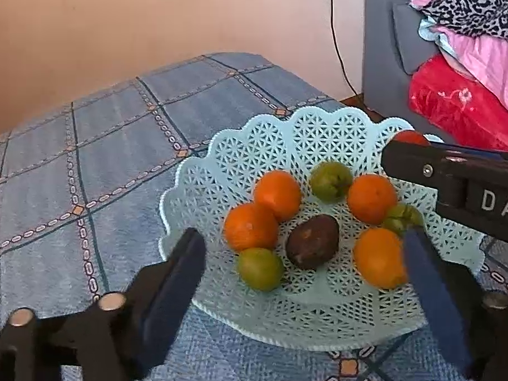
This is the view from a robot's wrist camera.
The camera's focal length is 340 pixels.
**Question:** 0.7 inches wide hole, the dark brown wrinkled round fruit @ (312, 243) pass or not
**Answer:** no

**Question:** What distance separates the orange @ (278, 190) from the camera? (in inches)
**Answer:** 9.9 inches

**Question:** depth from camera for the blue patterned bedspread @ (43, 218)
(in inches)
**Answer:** 10.4 inches

